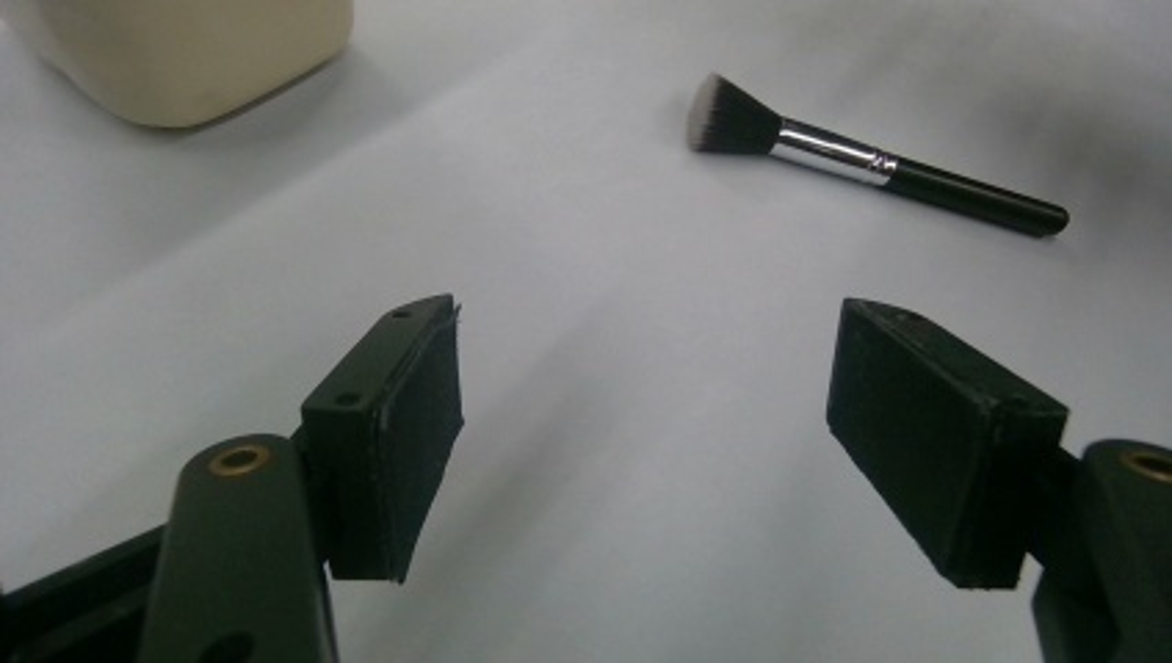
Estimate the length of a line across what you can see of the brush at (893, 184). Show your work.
Actual size ~ 13.3 cm
Edges: (691, 106), (1008, 229)
Size in pixels = sqrt((1008 - 691)**2 + (229 - 106)**2) = 340 px
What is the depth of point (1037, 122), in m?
0.271
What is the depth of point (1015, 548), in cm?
7.3
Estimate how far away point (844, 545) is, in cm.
15.8
